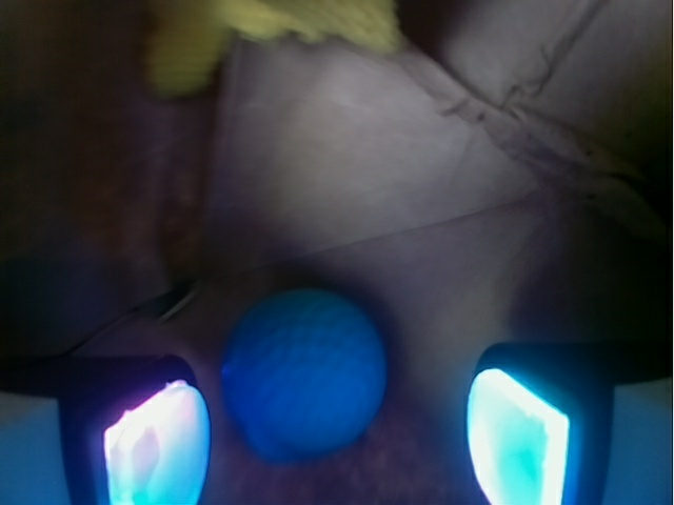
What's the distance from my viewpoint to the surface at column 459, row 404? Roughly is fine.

I'd estimate 0.09 m.

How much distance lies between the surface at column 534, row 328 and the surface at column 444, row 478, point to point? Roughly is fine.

They're about 0.06 m apart.

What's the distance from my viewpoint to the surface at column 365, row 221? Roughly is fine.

0.09 m from the camera.

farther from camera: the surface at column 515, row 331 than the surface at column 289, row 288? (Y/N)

N

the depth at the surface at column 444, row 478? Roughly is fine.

0.10 m, roughly.

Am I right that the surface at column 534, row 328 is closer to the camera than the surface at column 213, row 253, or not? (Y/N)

Y

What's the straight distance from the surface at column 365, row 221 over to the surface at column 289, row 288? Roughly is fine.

I get 0.03 m.

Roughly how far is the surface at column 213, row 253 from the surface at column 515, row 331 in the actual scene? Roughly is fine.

My estimate is 0.09 m.

